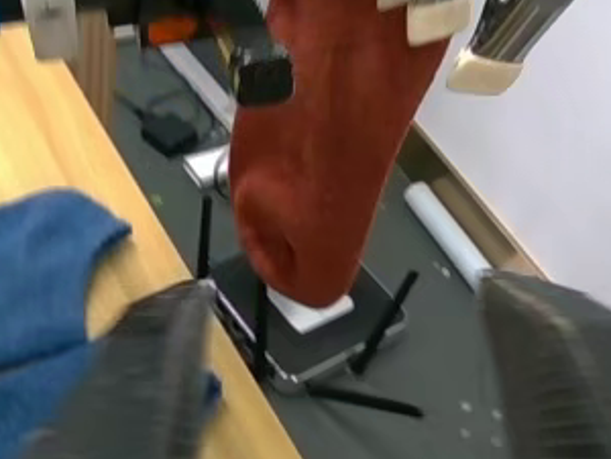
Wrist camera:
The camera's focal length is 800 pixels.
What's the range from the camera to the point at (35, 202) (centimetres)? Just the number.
39.3
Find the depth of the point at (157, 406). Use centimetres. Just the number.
7.2
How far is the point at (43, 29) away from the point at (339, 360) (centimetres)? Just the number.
92.9
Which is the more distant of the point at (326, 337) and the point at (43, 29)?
point at (326, 337)
